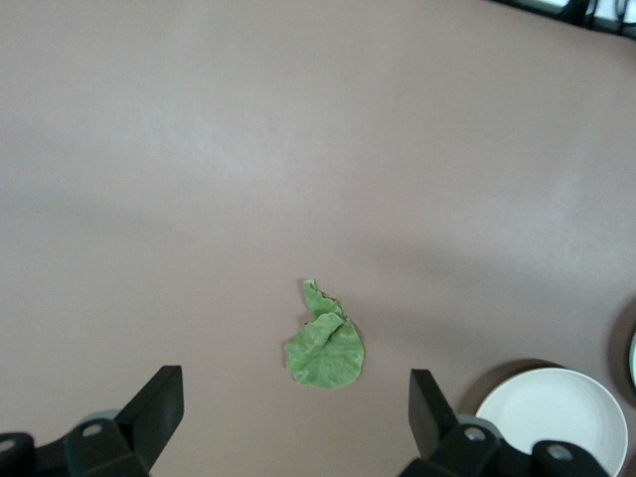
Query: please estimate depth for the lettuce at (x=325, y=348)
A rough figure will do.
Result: 51 centimeters
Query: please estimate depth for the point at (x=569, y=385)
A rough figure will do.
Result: 50 centimeters
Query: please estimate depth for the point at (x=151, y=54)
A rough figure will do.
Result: 49 centimeters
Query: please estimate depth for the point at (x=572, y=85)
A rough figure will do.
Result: 47 centimeters
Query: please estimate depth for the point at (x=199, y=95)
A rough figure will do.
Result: 49 centimeters
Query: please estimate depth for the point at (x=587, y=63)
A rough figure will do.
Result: 47 centimeters
